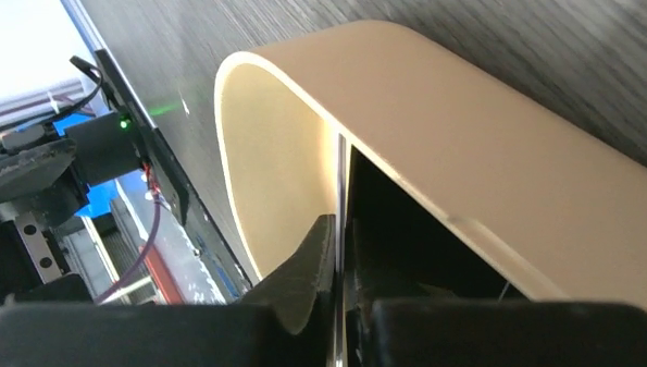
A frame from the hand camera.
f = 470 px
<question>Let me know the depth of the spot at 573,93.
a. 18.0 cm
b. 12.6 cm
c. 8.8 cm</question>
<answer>c</answer>
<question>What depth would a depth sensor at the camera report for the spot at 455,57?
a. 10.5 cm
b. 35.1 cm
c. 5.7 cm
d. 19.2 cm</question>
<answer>a</answer>
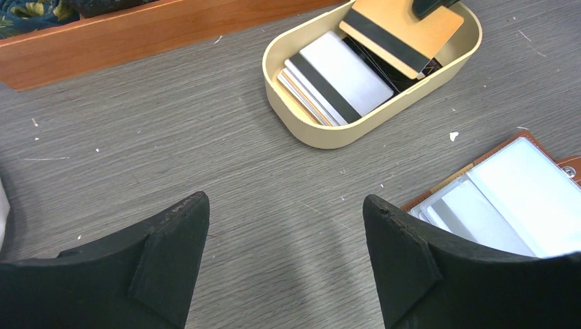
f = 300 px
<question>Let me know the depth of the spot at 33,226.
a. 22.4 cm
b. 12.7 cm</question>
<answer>a</answer>
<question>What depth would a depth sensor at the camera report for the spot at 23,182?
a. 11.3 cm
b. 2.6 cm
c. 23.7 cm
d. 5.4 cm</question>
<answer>c</answer>
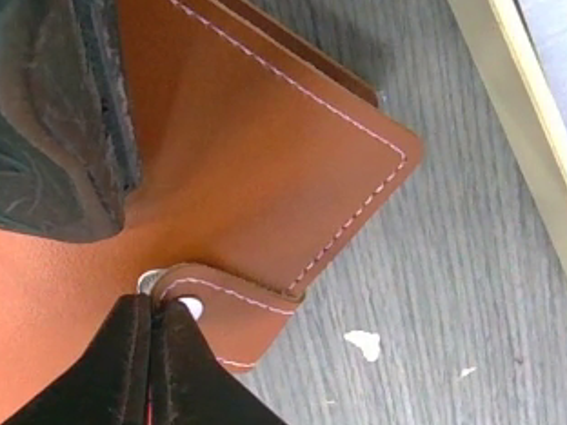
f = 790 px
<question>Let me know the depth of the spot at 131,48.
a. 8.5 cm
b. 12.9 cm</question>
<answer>b</answer>
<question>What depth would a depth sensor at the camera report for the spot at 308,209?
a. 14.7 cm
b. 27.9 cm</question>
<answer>a</answer>
